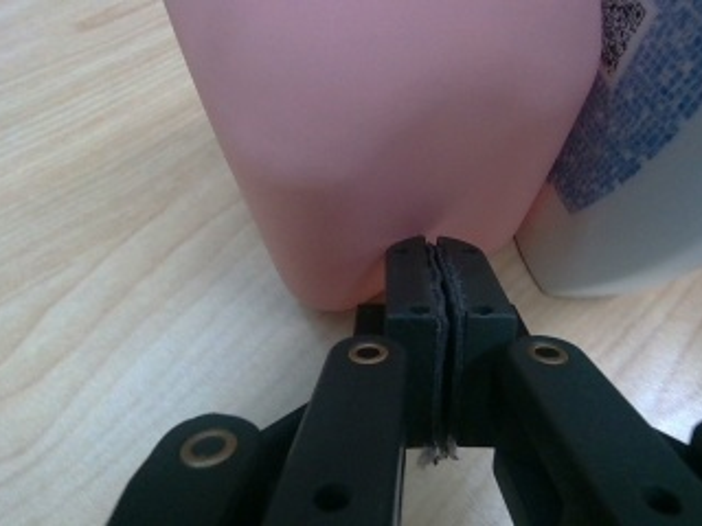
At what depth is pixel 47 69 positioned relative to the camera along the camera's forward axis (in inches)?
6.96

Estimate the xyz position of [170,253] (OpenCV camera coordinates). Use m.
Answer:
(-0.051, -0.003, 0.140)

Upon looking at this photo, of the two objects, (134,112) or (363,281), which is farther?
(134,112)

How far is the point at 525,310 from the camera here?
0.125m

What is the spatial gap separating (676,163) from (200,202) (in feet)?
0.402

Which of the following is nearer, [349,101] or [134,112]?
[349,101]

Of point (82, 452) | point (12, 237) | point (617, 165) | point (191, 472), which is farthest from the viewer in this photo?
point (12, 237)

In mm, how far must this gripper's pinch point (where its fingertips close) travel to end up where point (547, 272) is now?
35

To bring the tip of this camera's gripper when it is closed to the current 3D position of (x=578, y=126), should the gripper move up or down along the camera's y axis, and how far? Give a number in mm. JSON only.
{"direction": "up", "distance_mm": 37}

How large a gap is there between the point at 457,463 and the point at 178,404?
0.227ft

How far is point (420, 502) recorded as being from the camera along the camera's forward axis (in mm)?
106

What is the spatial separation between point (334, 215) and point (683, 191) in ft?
0.208

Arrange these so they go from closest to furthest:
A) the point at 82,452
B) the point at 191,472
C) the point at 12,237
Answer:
the point at 191,472
the point at 82,452
the point at 12,237

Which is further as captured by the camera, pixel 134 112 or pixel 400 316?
pixel 134 112

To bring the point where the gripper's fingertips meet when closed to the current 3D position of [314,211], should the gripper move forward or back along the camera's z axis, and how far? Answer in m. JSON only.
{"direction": "back", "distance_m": 0.019}

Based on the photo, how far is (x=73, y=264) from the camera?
0.140 meters

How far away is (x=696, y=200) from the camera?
0.255ft

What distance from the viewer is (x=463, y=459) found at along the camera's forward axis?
10.9 centimetres

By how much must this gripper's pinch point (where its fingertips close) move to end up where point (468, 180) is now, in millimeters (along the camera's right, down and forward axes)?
(7, -25, -14)

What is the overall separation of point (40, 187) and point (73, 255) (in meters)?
0.029

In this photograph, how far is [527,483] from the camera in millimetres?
68

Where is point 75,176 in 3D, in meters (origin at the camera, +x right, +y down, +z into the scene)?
(-0.085, -0.027, 0.154)

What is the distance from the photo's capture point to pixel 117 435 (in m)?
0.118

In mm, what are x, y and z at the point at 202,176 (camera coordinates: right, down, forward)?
(-46, -27, 151)

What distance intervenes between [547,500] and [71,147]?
167mm

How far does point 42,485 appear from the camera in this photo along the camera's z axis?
114 mm

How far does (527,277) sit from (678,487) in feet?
0.282
